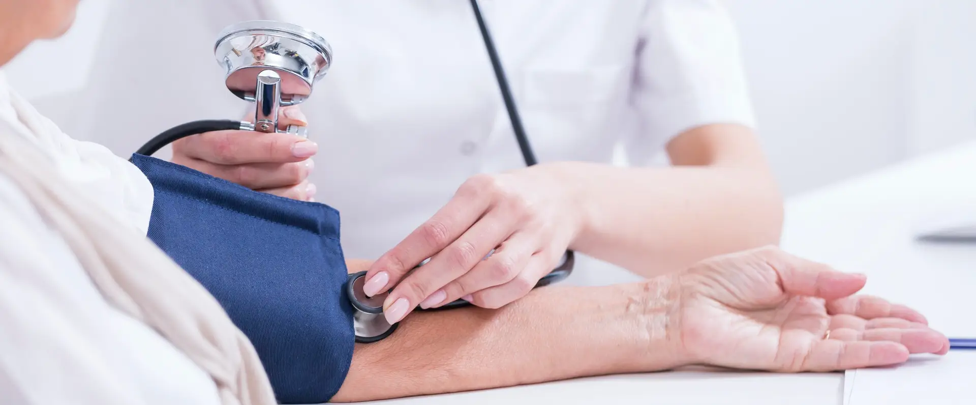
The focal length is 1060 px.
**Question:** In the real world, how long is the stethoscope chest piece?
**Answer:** 4.5 centimetres

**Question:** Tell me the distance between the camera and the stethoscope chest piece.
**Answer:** 66.5 centimetres

